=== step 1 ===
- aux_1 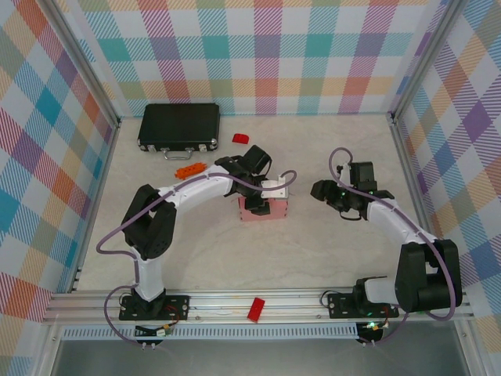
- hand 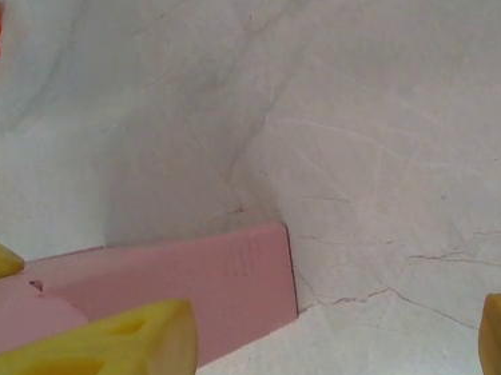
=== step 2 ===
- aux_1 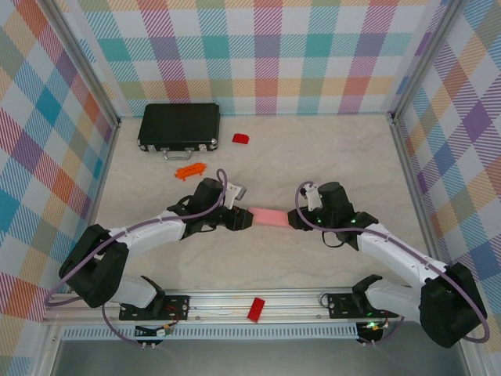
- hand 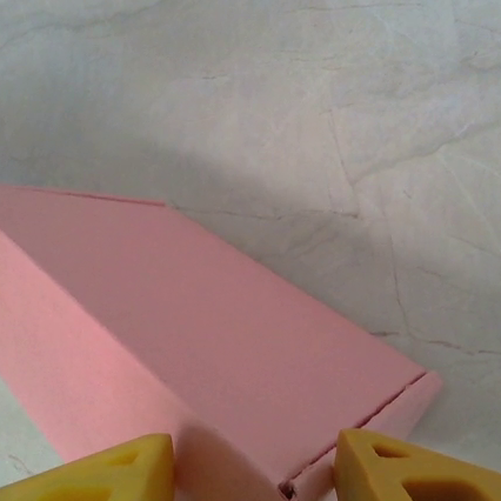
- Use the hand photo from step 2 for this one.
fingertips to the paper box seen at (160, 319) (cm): 4.5
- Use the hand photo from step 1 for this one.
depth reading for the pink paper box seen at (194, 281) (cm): 18.7
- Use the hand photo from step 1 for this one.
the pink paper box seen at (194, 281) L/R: left
